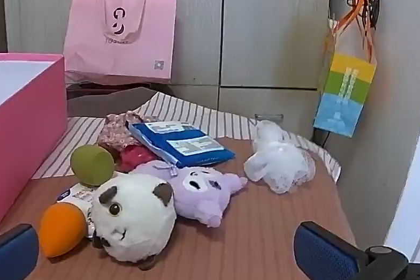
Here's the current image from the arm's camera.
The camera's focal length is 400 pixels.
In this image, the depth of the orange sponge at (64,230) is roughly 32 centimeters.
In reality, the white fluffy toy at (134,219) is 7 centimeters wide.
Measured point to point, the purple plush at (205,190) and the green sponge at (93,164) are 11 centimeters apart.
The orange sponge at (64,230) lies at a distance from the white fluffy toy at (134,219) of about 6 centimeters.
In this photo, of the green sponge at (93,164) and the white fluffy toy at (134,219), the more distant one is the green sponge.
